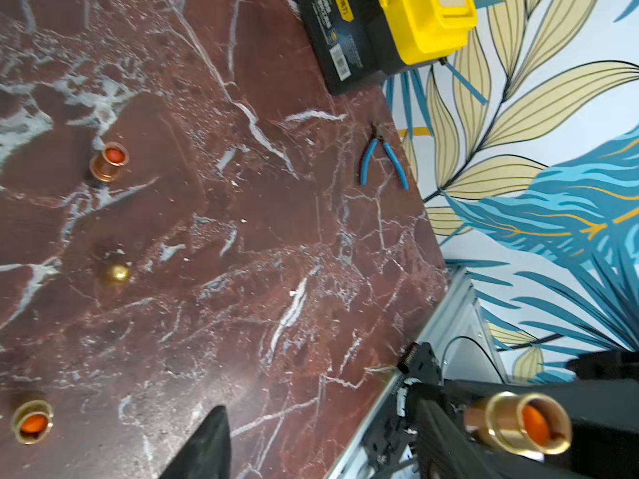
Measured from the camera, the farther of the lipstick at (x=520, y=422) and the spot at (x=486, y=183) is the spot at (x=486, y=183).
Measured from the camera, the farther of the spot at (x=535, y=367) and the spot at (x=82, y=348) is the spot at (x=535, y=367).
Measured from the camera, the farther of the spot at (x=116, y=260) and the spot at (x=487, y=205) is the spot at (x=487, y=205).
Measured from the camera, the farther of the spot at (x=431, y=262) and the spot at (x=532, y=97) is the spot at (x=431, y=262).
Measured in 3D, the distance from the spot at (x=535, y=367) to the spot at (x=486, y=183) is 40.1 centimeters.
